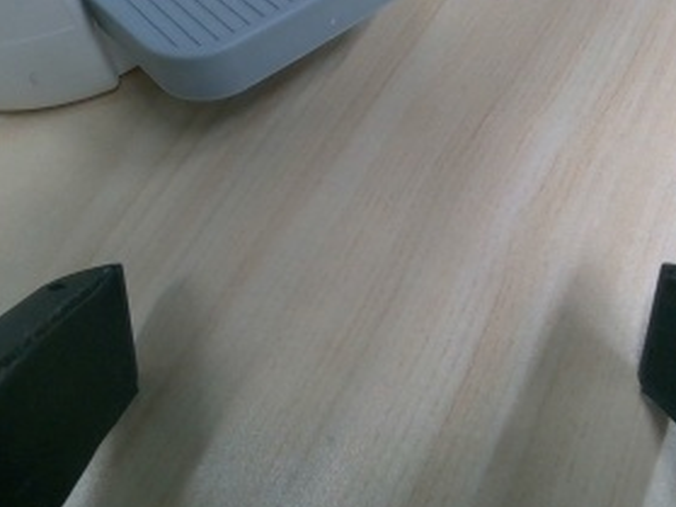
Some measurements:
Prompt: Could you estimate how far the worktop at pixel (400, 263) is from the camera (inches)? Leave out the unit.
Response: 4.3

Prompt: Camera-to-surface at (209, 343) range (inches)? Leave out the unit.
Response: 4.0

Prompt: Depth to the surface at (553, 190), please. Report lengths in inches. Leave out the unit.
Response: 4.6

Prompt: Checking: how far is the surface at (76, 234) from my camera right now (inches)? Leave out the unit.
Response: 4.4

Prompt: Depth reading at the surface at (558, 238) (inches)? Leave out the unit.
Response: 4.4

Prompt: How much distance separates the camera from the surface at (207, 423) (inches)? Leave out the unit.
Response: 3.7

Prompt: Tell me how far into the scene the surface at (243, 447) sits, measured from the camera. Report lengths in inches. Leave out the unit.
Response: 3.6

